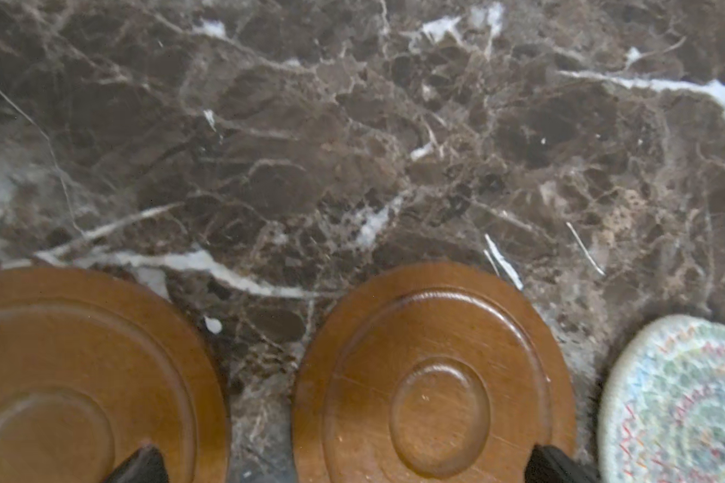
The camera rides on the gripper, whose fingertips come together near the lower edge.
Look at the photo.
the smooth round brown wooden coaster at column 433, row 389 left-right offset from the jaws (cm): right: 3.3
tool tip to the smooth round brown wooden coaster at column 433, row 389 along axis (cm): 3.9
